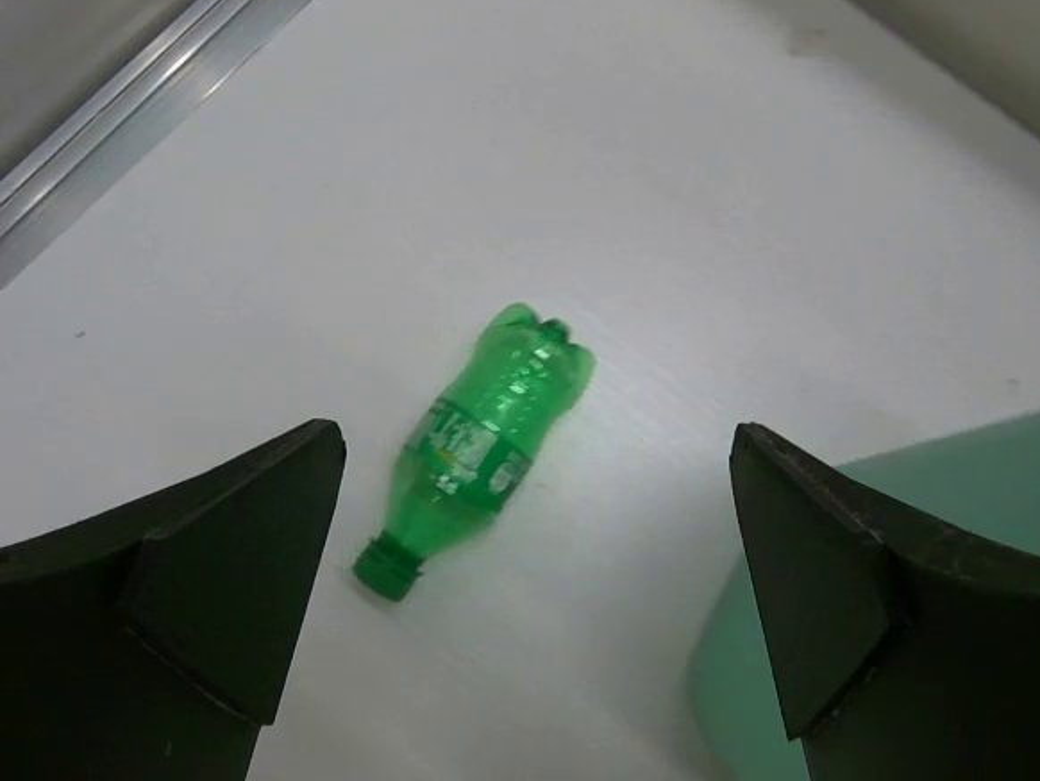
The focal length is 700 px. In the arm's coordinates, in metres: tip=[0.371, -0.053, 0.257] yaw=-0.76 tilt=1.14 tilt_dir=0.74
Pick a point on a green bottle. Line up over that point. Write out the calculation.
Green bottle: at (470, 451)
Going straight down, the gripper lands at: (485, 493)
Error right in the picture ≈ -0.008 m
Error up in the picture ≈ 0.020 m
Picture right, in the arm's axes = (cos(yaw), sin(yaw)) = (cos(-0.76), sin(-0.76)) = (0.725, -0.689)
Picture up, in the arm's axes = (-sin(yaw), cos(yaw)) = (0.689, 0.725)
Move = error right * picture right + error up * picture up = -0.008 * (0.725, -0.689) + 0.020 * (0.689, 0.725) = (0.008, 0.020) m
Target = tip + move = (0.371, -0.053) + (0.008, 0.020) = (0.379, -0.033) m
Length of the move = sqrt(0.008^2 + 0.020^2) = 0.022 m
Lined up before moving (within 0.02 m)? 0.022 >= 0.02, so no
